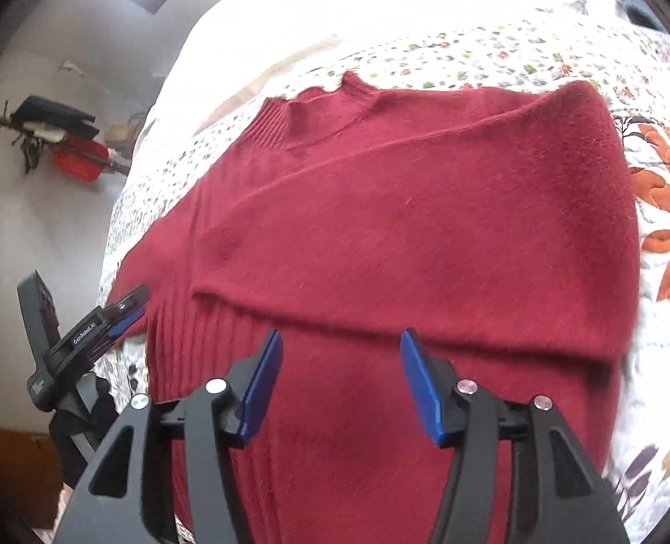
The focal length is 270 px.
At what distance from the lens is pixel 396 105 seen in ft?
0.618

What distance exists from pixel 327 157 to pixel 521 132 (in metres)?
0.155

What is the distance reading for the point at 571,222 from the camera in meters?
0.106

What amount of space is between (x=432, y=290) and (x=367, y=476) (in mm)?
131

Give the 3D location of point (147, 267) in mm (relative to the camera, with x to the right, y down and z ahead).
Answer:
(-277, -7, 332)

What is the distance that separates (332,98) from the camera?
22.3 cm

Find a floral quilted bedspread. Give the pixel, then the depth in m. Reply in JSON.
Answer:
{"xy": [474, 55], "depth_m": 0.160}

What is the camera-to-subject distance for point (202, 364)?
237 mm

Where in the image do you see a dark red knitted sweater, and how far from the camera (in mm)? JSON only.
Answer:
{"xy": [408, 227], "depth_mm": 167}

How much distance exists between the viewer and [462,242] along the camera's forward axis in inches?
5.78

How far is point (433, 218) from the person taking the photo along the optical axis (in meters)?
0.159

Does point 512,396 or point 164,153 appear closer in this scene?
point 512,396

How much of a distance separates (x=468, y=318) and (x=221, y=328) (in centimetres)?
20.4

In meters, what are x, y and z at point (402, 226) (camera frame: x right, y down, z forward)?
(0.043, -0.029, 0.169)

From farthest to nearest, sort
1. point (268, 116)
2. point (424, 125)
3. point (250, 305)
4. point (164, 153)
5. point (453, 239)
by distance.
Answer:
point (164, 153) → point (268, 116) → point (250, 305) → point (424, 125) → point (453, 239)

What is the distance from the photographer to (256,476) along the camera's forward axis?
18.3 centimetres

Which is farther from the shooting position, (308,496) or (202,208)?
(202,208)

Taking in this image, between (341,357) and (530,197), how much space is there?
0.155m

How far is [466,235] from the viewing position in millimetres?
146
